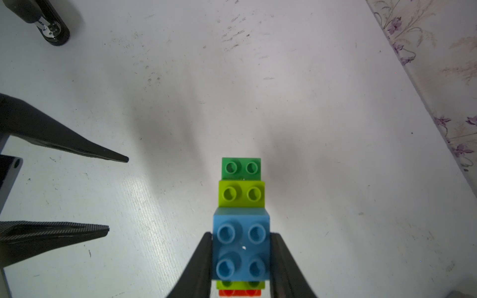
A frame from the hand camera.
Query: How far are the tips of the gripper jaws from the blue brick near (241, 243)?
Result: 1.3 centimetres.
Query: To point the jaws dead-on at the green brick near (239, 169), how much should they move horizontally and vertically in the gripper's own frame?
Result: Left 0.1 centimetres / up 2.5 centimetres.
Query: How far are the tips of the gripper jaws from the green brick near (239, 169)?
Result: 4.1 centimetres.
